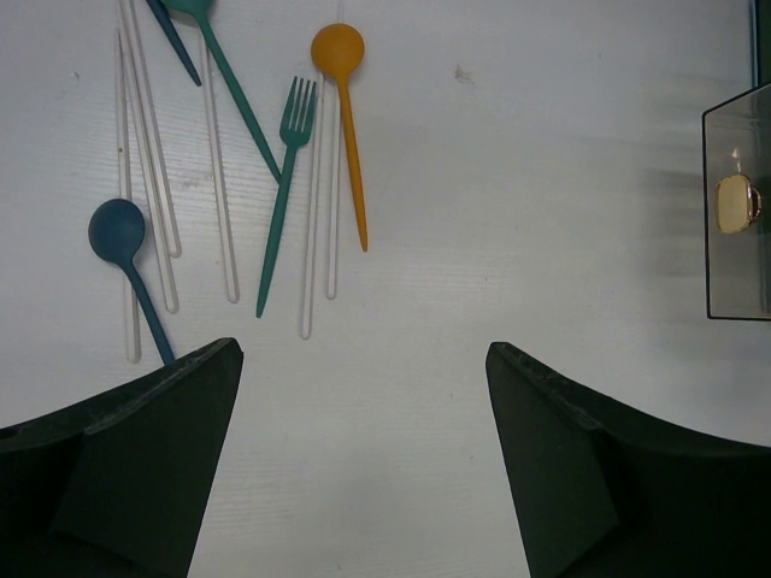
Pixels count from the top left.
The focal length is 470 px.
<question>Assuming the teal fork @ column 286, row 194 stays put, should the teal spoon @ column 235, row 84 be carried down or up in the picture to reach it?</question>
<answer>Down.</answer>
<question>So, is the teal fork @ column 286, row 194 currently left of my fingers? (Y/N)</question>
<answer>Y.</answer>
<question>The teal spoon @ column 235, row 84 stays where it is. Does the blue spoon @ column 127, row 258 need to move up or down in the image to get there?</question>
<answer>Up.</answer>
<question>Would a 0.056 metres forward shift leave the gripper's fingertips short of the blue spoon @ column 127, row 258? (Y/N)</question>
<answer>Y.</answer>
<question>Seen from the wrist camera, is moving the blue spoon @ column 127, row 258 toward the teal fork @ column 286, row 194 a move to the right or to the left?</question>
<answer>Right.</answer>
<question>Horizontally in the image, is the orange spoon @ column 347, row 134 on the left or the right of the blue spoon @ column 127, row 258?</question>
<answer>Right.</answer>
